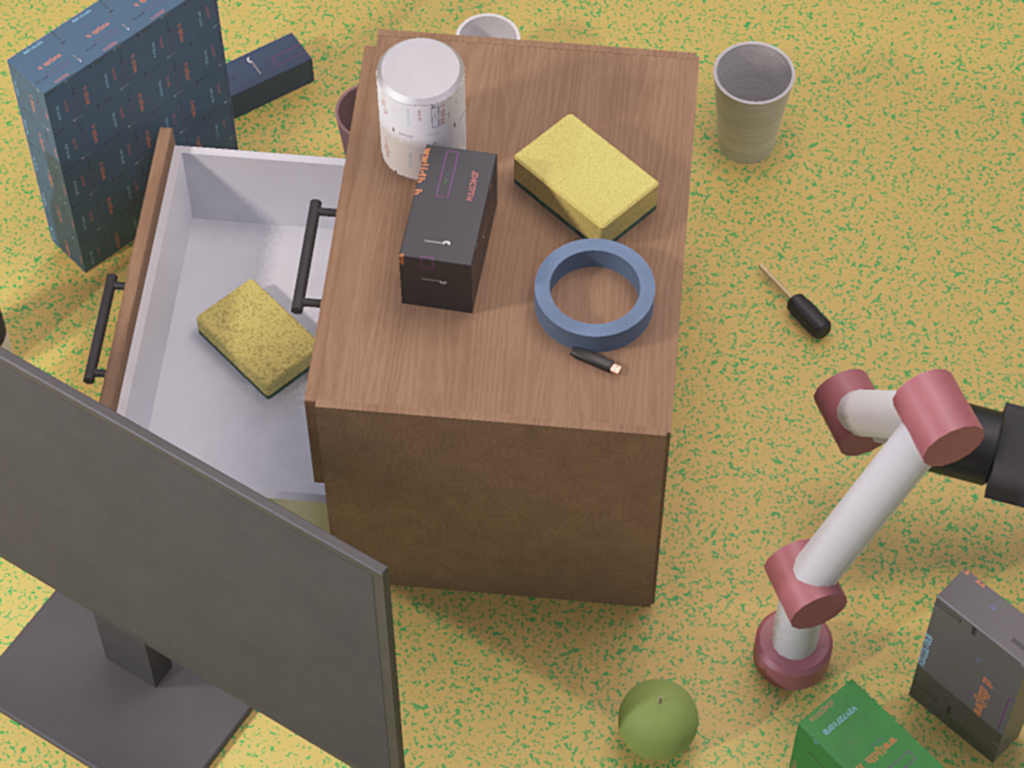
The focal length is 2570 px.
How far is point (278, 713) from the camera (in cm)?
211.5
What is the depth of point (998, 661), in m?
2.125
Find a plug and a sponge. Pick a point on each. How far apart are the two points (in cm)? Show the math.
Plug: pixel (595, 360), depth ≈ 212.1 cm
Sponge: pixel (585, 181), depth ≈ 218.8 cm
Gap in the image plane ≈ 15.3 cm
Depth gap = 218.8 − 212.1 = 6.7 cm
Distance = √(gap in the image plane² + depth gap²) = √(15.3² + 6.7²) = 16.7 cm
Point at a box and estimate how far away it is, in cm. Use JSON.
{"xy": [974, 665], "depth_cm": 216.0}
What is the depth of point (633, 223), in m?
2.202
